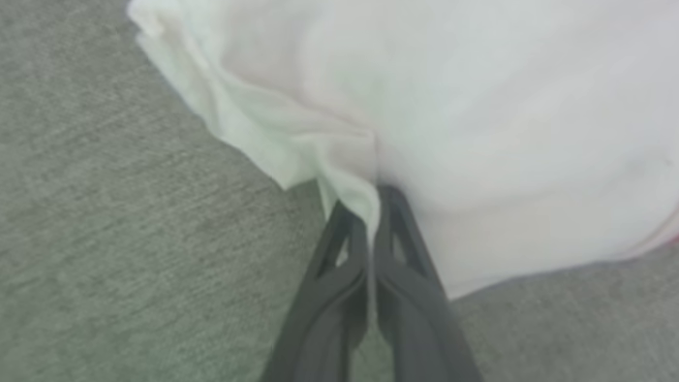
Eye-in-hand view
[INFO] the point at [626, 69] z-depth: 94 millimeters
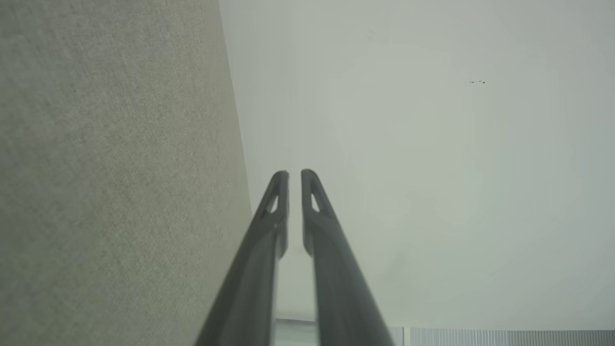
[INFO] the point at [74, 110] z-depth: 128 millimeters
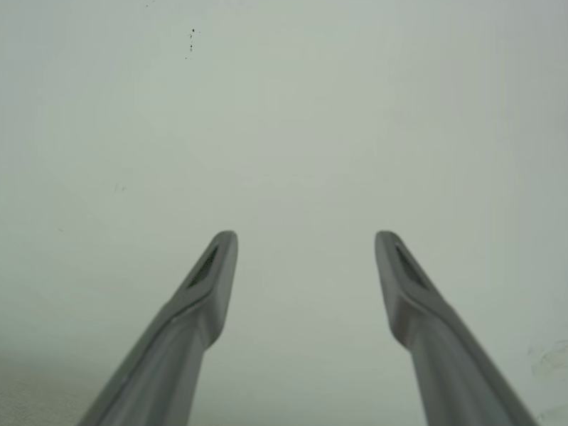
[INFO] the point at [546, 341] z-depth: 499 millimeters
